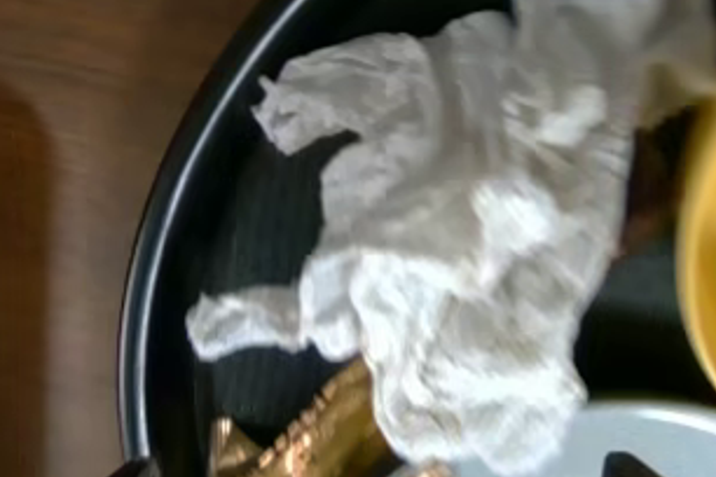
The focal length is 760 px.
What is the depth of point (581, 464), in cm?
22.7
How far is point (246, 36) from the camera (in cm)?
17.9
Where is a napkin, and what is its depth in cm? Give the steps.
Pixel: (497, 108)
Endpoints: (314, 53), (623, 187)
Span in pixels = √((623 − 314)² + (187 − 53)²) = 337 px
True span ≈ 7.9 cm
Depth = focal length × true span / span in pixels = 760 × 7.9 / 337 = 17.8 cm
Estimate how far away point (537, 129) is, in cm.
16.3
